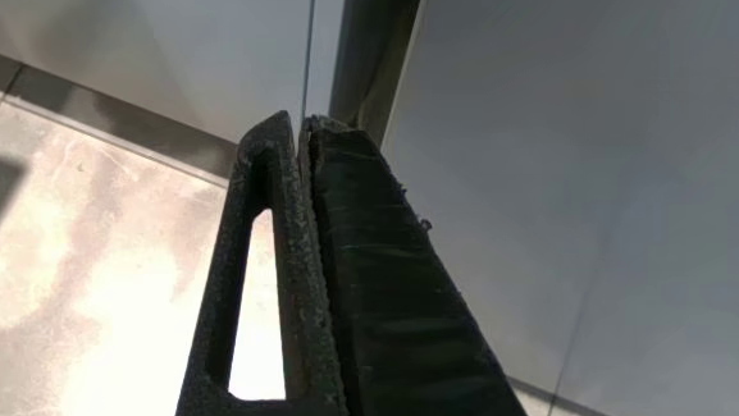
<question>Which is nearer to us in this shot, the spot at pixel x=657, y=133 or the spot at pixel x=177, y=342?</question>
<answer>spot at pixel x=657, y=133</answer>
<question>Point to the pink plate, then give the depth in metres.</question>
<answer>No pink plate in view</answer>
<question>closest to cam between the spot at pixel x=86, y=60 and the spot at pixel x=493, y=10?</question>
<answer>spot at pixel x=493, y=10</answer>
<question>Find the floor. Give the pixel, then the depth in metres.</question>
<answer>x=55, y=300, 0.76 metres</answer>
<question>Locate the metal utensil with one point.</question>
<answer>Not found</answer>
